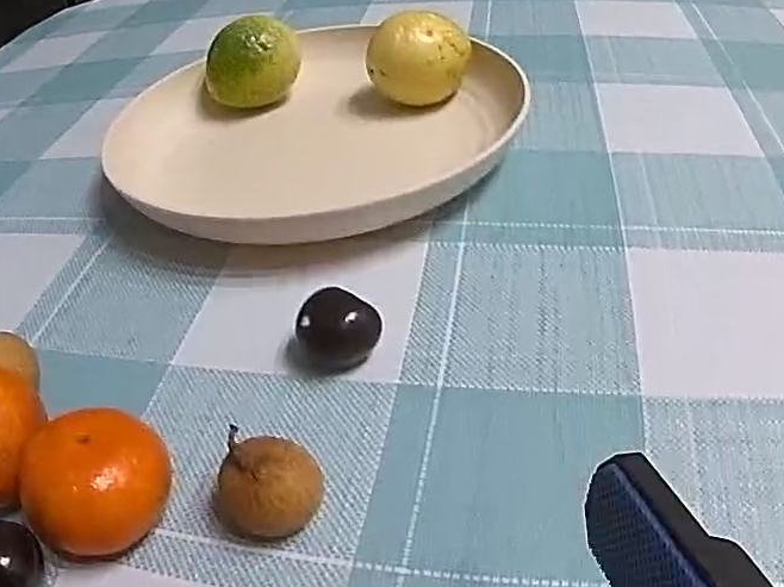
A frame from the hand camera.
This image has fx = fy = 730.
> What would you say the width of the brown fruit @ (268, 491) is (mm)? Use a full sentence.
The estimated width of the brown fruit @ (268, 491) is 28 millimeters.
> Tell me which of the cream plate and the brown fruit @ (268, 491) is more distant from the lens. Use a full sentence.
Comparing the cream plate with the brown fruit @ (268, 491), the object at greater depth is the cream plate.
